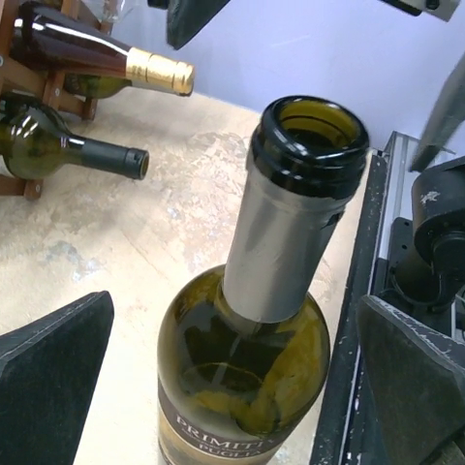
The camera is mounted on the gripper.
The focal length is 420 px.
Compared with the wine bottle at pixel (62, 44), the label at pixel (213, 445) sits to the right in the photo.
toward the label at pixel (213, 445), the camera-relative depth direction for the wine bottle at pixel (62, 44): closer
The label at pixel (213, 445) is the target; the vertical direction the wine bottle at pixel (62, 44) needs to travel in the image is down.
